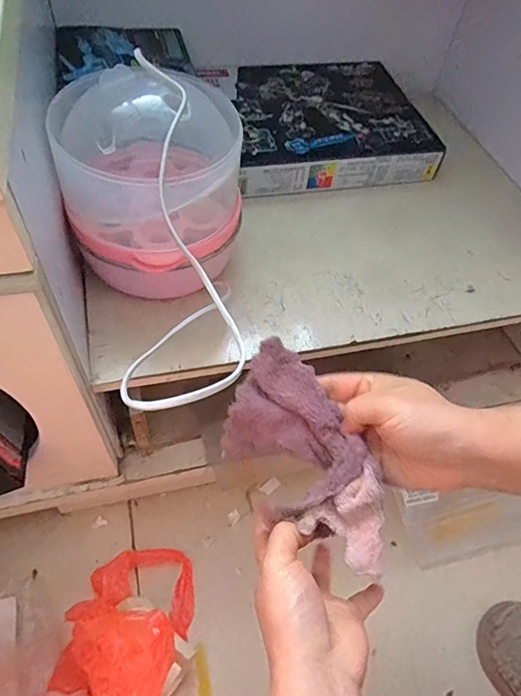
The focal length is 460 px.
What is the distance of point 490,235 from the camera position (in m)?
0.53

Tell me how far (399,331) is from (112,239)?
0.27m

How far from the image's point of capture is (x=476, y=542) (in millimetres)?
554

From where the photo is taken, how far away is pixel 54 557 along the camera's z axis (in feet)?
1.74

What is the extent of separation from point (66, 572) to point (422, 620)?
1.331ft

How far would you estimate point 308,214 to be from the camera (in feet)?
1.78

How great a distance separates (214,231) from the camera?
40.6cm

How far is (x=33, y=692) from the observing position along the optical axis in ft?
1.41

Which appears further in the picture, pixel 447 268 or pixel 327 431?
pixel 447 268

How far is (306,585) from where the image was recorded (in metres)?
0.29

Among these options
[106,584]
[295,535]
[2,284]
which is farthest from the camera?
[106,584]

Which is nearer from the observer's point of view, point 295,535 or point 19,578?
point 295,535

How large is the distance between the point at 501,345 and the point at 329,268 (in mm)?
282

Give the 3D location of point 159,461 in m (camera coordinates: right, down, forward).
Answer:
(-0.108, 0.121, 0.497)

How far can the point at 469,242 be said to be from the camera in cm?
52.2

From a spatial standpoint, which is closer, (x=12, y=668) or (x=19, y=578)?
(x=12, y=668)

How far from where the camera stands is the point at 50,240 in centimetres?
37.4

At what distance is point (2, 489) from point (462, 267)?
0.49m

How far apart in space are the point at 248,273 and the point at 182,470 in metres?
0.22

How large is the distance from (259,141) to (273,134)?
0.074 ft

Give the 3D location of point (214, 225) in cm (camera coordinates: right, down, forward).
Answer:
(-4.1, -10.7, 40.8)

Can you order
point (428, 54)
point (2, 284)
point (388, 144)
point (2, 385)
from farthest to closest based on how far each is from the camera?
1. point (428, 54)
2. point (388, 144)
3. point (2, 385)
4. point (2, 284)

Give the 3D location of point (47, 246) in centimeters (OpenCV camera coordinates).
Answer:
(-17.0, -8.1, 37.1)
